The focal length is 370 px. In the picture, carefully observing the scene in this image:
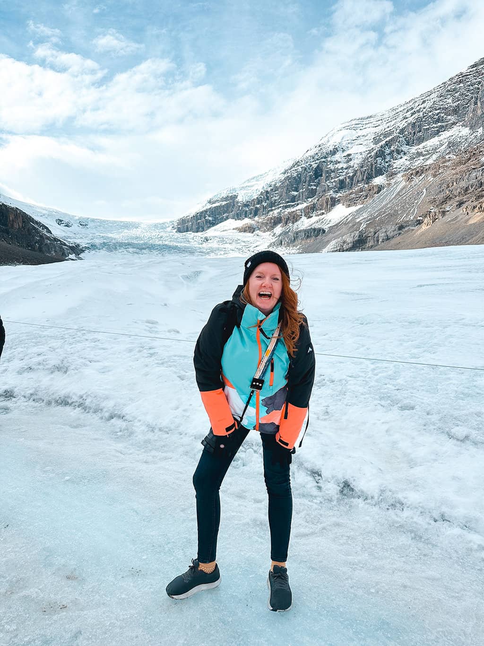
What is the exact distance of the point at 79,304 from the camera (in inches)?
340

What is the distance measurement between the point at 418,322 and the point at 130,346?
486 centimetres

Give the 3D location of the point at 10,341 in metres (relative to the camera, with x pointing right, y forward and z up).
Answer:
(-3.95, 6.32, -0.31)

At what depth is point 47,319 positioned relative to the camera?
7.68m

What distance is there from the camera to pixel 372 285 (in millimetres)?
10711

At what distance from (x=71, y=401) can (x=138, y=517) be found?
235 centimetres

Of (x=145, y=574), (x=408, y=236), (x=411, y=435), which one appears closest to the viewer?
(x=145, y=574)

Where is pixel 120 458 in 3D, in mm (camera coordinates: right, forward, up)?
(-1111, 3379, -1240)

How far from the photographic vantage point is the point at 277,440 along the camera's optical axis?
6.53ft

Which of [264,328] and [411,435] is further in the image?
[411,435]

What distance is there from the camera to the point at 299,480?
3.07 m

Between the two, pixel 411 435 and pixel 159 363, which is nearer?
pixel 411 435

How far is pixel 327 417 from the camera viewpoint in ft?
12.4

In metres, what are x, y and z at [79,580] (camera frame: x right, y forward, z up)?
(-0.90, 2.04, -1.42)

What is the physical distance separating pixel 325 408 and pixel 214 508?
220 cm

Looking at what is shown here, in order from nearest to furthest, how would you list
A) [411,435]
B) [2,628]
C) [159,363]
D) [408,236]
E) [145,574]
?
[2,628] < [145,574] < [411,435] < [159,363] < [408,236]

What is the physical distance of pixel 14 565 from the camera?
211 cm

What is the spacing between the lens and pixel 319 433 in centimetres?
355

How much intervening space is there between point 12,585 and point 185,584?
0.93 metres

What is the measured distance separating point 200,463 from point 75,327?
593cm

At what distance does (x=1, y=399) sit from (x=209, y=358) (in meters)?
3.93

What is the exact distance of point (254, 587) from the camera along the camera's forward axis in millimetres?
2070

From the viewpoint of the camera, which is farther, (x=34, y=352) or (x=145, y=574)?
(x=34, y=352)
